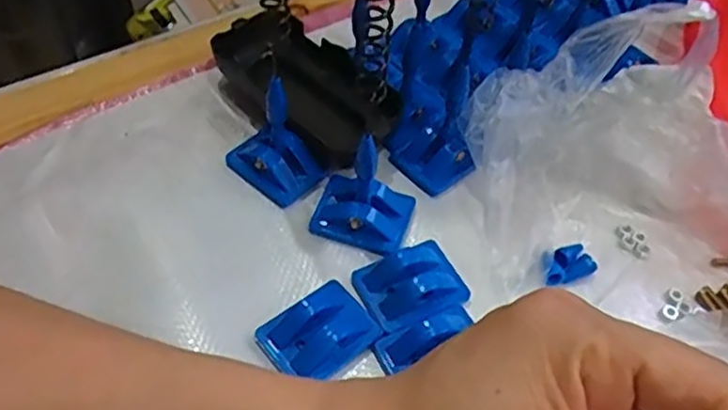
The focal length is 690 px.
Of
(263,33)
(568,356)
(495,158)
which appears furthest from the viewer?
(263,33)

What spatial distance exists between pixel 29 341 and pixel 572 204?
247 mm

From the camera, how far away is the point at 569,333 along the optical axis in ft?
0.577

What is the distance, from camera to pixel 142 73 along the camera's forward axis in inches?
15.48

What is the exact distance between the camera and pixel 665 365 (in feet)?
0.561

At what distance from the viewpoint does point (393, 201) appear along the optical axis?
0.335 meters

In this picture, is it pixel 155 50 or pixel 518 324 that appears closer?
pixel 518 324

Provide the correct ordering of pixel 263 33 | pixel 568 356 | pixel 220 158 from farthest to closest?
pixel 263 33, pixel 220 158, pixel 568 356

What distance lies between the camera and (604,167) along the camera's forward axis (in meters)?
0.342

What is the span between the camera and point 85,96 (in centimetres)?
37.7

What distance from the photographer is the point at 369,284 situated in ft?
1.003

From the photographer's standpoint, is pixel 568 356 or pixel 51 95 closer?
pixel 568 356

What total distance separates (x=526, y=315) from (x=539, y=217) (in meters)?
0.154

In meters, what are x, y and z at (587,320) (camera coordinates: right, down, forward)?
(0.057, 0.029, 0.177)

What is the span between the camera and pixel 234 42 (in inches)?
15.27

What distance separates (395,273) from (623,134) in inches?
5.17

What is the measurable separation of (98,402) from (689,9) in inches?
11.34

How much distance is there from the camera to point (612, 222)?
341mm

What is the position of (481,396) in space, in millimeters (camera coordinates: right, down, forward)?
(29, 48, 173)

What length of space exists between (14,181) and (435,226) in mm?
205

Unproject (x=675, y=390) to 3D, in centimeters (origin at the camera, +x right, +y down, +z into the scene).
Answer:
(7.6, 4.5, 17.0)

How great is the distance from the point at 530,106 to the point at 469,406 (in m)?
0.187

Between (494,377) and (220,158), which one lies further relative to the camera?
(220,158)
